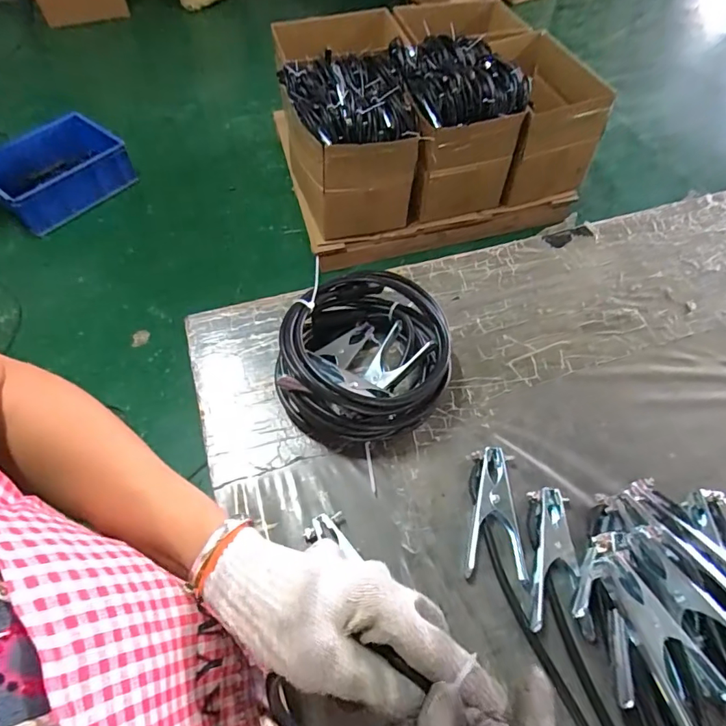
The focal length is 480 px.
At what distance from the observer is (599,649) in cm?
43.7

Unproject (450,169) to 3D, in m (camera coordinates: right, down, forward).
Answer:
(0.265, -0.586, 1.435)

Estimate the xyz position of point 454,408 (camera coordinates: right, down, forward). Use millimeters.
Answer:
(109, 54, 571)

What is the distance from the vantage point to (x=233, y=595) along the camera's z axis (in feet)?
0.801

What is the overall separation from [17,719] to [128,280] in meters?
1.751

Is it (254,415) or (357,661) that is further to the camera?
(254,415)

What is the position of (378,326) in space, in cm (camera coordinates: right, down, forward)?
(2.0, -4.8, 61.8)

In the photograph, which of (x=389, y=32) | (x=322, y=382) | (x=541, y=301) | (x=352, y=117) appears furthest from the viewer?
(x=389, y=32)

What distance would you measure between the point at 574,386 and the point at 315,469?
13.16 inches

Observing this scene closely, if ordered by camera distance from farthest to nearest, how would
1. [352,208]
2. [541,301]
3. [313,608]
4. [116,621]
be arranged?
[352,208] > [541,301] > [313,608] > [116,621]

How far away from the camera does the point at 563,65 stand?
1.489 meters

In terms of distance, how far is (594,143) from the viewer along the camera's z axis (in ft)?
4.908

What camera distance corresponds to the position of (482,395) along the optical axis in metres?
0.581

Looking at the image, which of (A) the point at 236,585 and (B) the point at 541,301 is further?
(B) the point at 541,301

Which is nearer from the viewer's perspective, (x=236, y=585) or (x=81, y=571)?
(x=81, y=571)

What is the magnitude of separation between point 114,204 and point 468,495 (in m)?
2.005

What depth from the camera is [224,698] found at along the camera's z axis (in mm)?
254

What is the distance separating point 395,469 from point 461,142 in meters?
1.133

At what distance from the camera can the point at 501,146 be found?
4.570 ft

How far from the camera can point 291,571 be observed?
0.250 metres

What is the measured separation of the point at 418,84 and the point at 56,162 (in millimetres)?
1480

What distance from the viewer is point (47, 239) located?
1.774 metres

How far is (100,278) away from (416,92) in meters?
1.249
